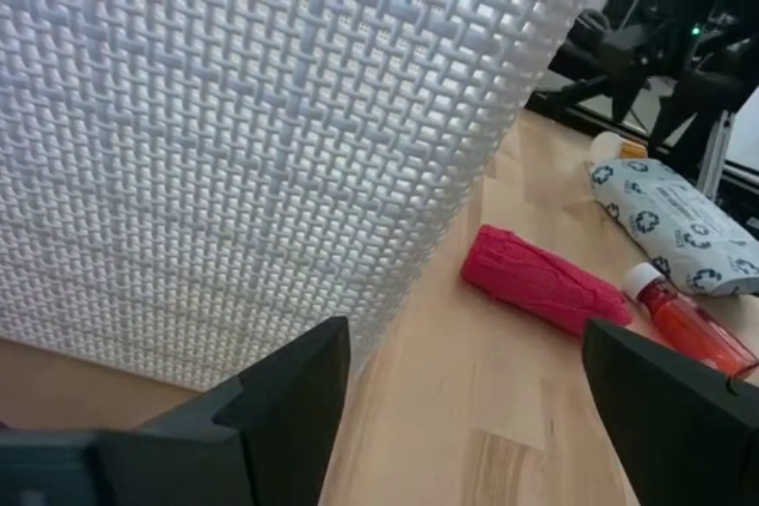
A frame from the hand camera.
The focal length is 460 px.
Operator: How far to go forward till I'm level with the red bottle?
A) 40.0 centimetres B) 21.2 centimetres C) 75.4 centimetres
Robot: B)
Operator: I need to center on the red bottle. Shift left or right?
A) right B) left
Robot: A)
